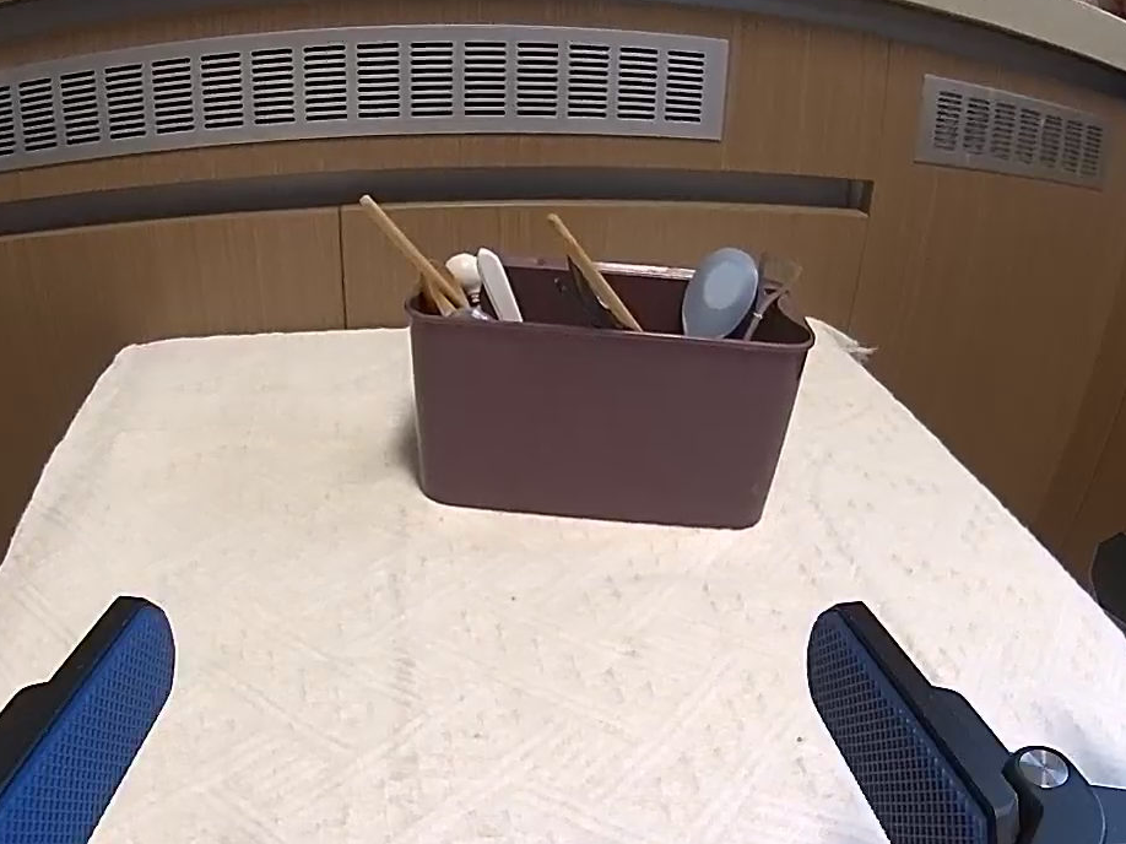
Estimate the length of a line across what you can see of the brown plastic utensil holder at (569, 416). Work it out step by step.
Real span ≈ 17.8 cm
Edges: (413, 375), (791, 408)
Span in the image = sqrt((791 - 413)^2 + (408 - 375)^2) = 379 px
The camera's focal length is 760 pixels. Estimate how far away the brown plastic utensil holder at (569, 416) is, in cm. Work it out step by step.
Distance from the camera = focal length * real span / span in the image = 760 * 17.8 / 379 = 35.7 cm
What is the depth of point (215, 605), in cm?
30.8
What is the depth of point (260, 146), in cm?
50.7
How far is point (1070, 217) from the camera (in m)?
0.60
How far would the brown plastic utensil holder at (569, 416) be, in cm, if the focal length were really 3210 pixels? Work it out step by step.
Distance from the camera = focal length * real span / span in the image = 3210 * 17.8 / 379 = 150.8 cm
